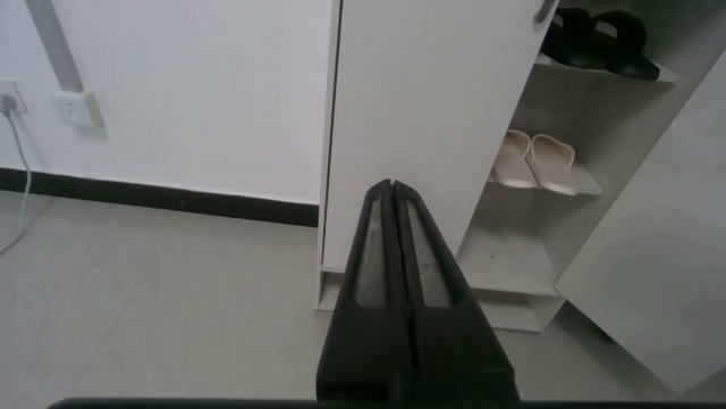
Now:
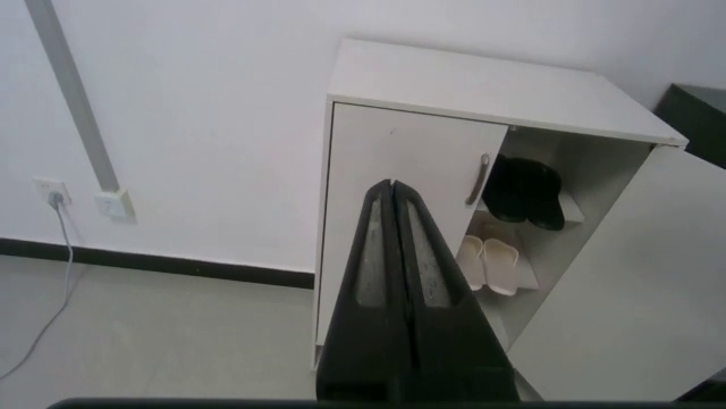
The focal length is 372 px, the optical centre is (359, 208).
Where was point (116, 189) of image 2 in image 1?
[79, 88]
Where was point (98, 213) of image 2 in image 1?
[60, 124]
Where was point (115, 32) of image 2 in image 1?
out of view
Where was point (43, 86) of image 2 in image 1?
out of view
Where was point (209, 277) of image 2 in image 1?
[195, 213]
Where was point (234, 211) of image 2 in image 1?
[223, 119]
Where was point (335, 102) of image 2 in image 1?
out of view
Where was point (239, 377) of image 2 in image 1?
[227, 318]
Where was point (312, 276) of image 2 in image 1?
[316, 209]
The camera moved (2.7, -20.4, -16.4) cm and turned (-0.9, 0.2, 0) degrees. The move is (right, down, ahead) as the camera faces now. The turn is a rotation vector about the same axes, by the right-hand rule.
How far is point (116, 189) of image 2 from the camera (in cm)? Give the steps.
Match in image 1: (79, 88)
Lens distortion: small
Corrected for the turn = (79, 88) rotated by (0.9, -0.2, 0) degrees = (75, 81)
Shift in y = 81 − 189 = -108 px
Pixels from centre = 81 − 208 = -127 px
Depth = (focal length × move down − pixels from centre × move ahead) ÷ shift = (372 × (-20.4) − (-127) × (-16.4)) ÷ (-108) = (-7588.8 − 2082.8) ÷ (-108) = -9671.6 ÷ (-108) = 89.6 cm
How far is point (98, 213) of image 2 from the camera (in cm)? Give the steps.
Match in image 1: (60, 124)
Lens distortion: small
Corrected for the turn = (60, 124) rotated by (0.9, -0.2, 0) degrees = (57, 118)
Shift in y = 118 − 213 = -95 px
Pixels from centre = 118 − 208 = -90 px
Depth = (focal length × move down − pixels from centre × move ahead) ÷ shift = (372 × (-20.4) − (-90) × (-16.4)) ÷ (-95) = (-7588.8 − 1476) ÷ (-95) = -9064.8 ÷ (-95) = 95.4 cm
